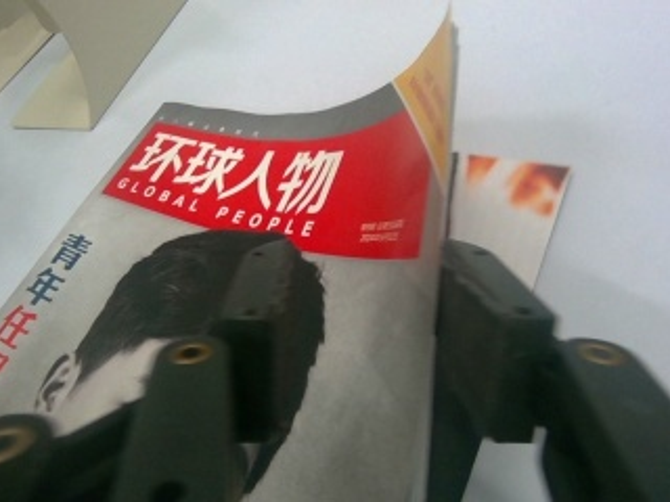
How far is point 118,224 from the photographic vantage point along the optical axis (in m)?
0.219

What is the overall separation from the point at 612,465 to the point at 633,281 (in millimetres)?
105

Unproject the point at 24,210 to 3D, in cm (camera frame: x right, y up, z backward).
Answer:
(-17.3, 2.3, -24.9)

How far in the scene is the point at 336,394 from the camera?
146 mm

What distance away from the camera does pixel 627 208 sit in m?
0.150

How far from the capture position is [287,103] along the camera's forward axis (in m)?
0.229

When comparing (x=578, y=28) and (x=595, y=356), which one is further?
(x=578, y=28)

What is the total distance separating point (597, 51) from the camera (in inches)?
7.43

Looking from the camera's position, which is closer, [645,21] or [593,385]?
[593,385]

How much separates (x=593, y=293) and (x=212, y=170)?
167 millimetres

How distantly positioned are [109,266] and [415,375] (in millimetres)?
146

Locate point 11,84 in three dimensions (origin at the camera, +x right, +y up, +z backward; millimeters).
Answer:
(-246, 127, -339)

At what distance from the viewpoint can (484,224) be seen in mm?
162

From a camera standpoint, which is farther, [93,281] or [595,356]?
[93,281]

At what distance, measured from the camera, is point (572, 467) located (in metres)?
0.064

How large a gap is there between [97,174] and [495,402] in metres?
0.239

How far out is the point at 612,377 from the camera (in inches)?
2.53

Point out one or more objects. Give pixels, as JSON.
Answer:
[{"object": "magazine", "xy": [302, 272]}]
